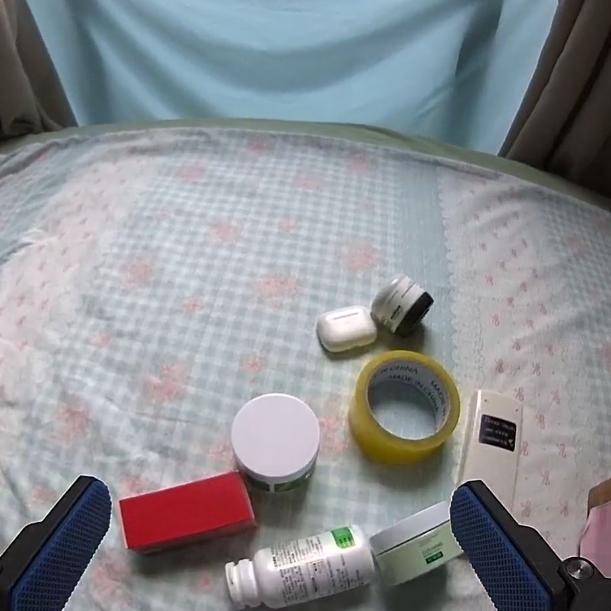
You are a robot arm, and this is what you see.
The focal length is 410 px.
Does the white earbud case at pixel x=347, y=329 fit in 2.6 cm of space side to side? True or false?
False
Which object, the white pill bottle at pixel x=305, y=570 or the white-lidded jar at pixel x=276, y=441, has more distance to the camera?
The white-lidded jar sits farther back.
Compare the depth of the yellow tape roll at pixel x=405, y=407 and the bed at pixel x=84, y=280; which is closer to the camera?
The yellow tape roll is closer to the camera.
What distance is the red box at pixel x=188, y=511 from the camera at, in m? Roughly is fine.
0.29 m.
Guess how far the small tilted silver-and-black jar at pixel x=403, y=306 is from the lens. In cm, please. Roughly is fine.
It's 38 cm away.
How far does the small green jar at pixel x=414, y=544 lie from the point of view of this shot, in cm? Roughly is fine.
It's roughly 25 cm from the lens.
